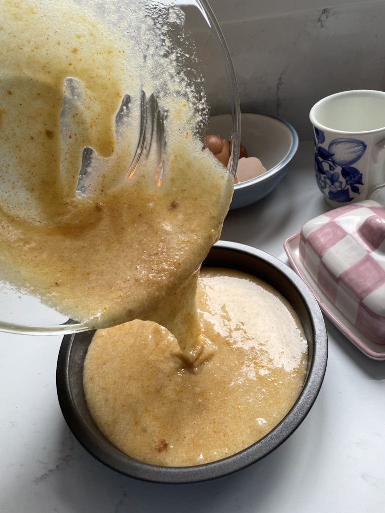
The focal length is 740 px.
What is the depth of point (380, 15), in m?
0.807
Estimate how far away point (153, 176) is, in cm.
56.8
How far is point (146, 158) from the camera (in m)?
0.572
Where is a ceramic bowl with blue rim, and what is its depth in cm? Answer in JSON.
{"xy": [261, 147], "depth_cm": 85.7}
